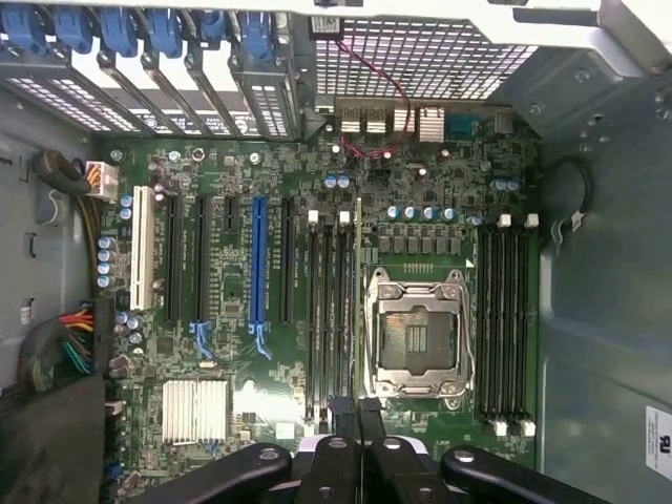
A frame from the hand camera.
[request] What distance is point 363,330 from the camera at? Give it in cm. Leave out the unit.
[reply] 30.1
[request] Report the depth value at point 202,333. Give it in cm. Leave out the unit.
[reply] 28.8
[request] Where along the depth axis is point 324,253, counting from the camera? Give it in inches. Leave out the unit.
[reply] 11.9
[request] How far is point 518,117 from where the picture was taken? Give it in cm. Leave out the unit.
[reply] 29.7
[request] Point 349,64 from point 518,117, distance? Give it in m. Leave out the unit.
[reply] 0.143
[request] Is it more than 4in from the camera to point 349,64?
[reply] yes
